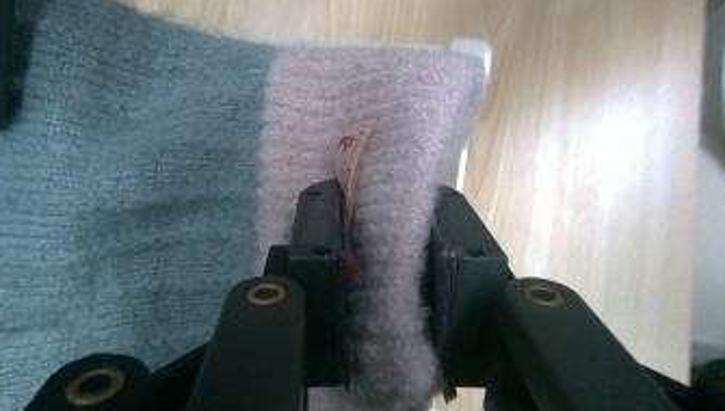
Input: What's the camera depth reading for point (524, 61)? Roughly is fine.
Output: Approx. 31 centimetres
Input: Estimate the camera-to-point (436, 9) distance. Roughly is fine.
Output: Approx. 33 centimetres
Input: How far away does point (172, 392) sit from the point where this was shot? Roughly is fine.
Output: Approx. 6 centimetres
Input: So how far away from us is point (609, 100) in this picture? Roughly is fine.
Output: Approx. 30 centimetres
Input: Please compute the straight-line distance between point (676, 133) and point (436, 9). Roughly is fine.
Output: Approx. 17 centimetres
